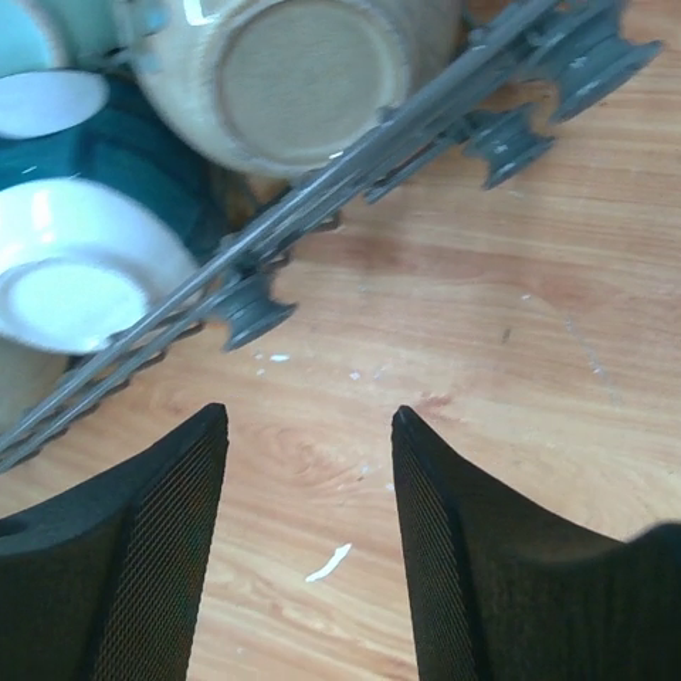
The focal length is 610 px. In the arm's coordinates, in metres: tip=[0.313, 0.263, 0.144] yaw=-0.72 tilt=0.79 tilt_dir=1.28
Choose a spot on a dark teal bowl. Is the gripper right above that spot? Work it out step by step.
Dark teal bowl: pixel (63, 213)
Spot straight below the gripper: (432, 337)
Gap right in the image ≈ -0.095 m
Gap up in the image ≈ 0.051 m
Image right, in the arm's axes = (cos(yaw), sin(yaw)) = (cos(-0.72), sin(-0.72)) = (0.752, -0.659)
Image up, in the arm's axes = (-sin(yaw), cos(yaw)) = (0.659, 0.752)
Move = gap right × image right + gap up × image up = -0.095 × (0.752, -0.659) + 0.051 × (0.659, 0.752) = (-0.038, 0.101) m
New position = tip + move = (0.313, 0.263) + (-0.038, 0.101) = (0.275, 0.364) m
Distance to move = √((-0.038)² + 0.101²) = 0.108 m
Lined up (within 0.02 m)? 0.108 ≥ 0.02, so no
